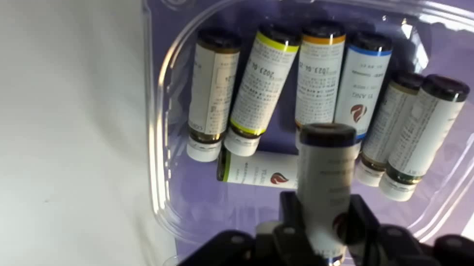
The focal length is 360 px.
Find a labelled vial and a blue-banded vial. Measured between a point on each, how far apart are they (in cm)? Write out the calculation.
Labelled vial: at (326, 185), depth ≈ 14.9 cm
Blue-banded vial: at (363, 85), depth ≈ 20.4 cm
Gap in the image plane ≈ 6.4 cm
Depth gap = 20.4 − 14.9 = 5.5 cm
Total distance = √(gap in the image plane² + depth gap²) = √(6.4² + 5.5²) = 8.4 cm
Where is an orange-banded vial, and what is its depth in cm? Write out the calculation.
Location: (321, 78)
Opposite edges: (297, 74), (338, 80)
Span in pixels = √((338 − 297)² + (80 − 74)²) = 41 px
Physical span ≈ 2.4 cm
Distance = focal length × physical span / span in pixels = 360 × 2.4 / 41 = 21.1 cm
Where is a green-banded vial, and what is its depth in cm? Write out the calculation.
Location: (261, 169)
Opposite edges: (257, 185), (259, 151)
Span in pixels = √((259 − 257)² + (185 − 151)²) = 34 px
Physical span ≈ 2.3 cm
Distance = focal length × physical span / span in pixels = 360 × 2.3 / 34 = 24.4 cm
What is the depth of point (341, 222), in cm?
15.5
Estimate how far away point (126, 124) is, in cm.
23.3
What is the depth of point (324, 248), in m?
0.16
